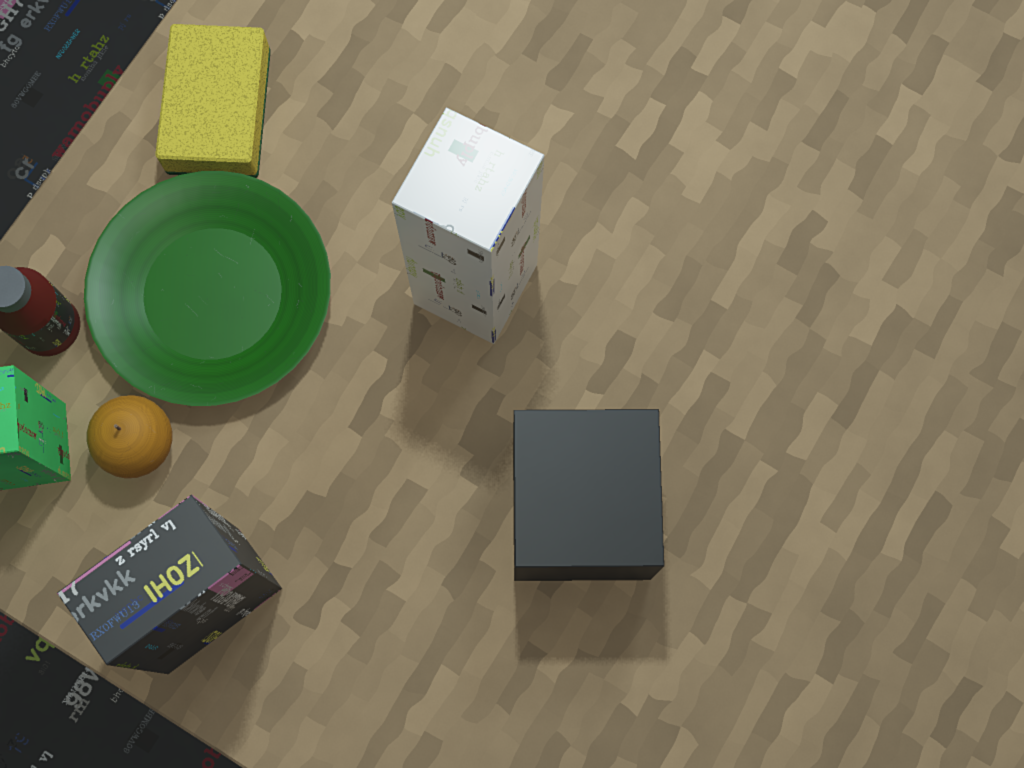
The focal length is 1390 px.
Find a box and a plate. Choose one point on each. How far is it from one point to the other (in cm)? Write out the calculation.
Box: at (169, 590), depth: about 85.0 cm
Plate: at (207, 288), depth: about 106.0 cm
Difference across the image: about 20.0 cm
Depth difference = 106.0 - 85.0 = 21.0 cm
Distance = sqrt(difference across the image^2 + depth difference^2) = sqrt(20.0^2 + 21.0^2) = 29.0 cm
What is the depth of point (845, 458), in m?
1.035
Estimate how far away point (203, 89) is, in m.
1.066
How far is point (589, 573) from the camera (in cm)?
96.4
